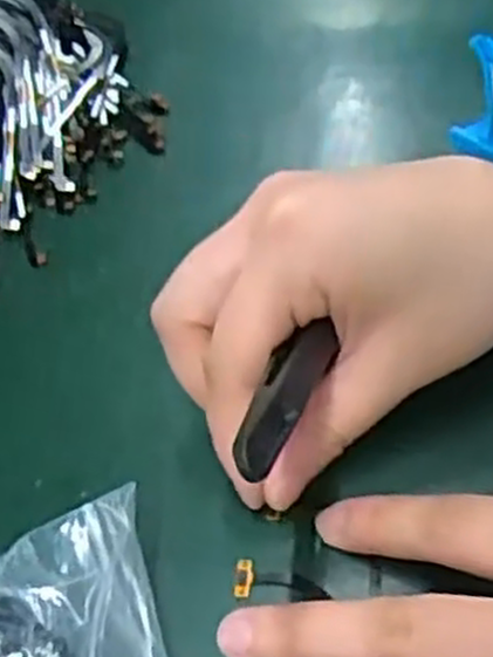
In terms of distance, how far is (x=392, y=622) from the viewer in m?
0.189

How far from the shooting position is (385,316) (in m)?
0.224

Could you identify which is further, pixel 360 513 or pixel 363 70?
pixel 363 70

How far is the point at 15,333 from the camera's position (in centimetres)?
29.7

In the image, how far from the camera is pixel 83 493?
25.8 centimetres

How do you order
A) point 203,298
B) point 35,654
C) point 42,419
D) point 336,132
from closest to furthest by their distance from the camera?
point 35,654 → point 203,298 → point 42,419 → point 336,132

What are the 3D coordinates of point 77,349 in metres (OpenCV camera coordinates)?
(-0.051, 0.007, 0.290)

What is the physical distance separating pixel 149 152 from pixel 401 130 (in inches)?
3.43

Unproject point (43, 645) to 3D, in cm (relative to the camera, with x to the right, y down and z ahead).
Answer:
(-4.7, 7.4, 21.3)

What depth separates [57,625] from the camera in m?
0.217

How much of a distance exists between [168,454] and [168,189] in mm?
102

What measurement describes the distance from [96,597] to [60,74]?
0.680 ft

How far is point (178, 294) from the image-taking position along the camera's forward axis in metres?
0.239

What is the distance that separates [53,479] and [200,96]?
15.4 cm

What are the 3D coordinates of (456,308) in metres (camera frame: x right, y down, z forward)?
(0.051, -0.005, 0.227)

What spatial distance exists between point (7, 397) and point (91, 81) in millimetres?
131

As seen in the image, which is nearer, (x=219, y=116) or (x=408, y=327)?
(x=408, y=327)

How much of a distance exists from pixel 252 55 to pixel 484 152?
0.132 m

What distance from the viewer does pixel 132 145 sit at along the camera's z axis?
33.8 cm

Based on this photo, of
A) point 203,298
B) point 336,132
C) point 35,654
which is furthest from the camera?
point 336,132

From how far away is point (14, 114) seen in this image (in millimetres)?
343

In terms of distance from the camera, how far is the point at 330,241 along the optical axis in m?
0.217
